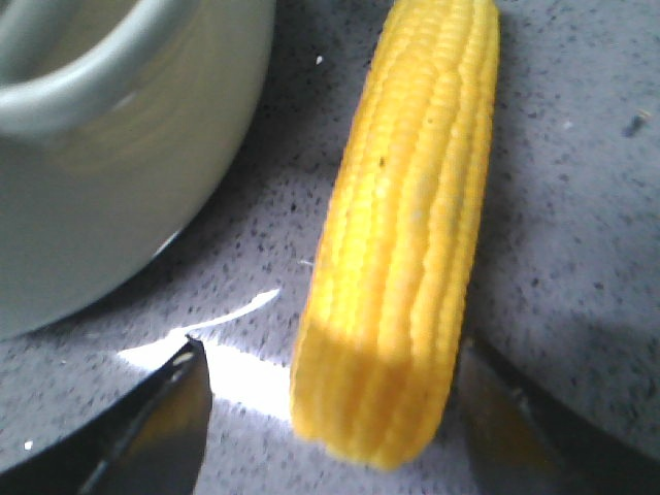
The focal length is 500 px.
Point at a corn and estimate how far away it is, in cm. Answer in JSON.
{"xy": [402, 259], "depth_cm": 14.5}
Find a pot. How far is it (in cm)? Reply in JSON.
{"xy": [104, 155], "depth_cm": 16.1}
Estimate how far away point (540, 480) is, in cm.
7.2
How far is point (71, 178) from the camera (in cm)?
15.6
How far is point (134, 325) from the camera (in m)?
0.216
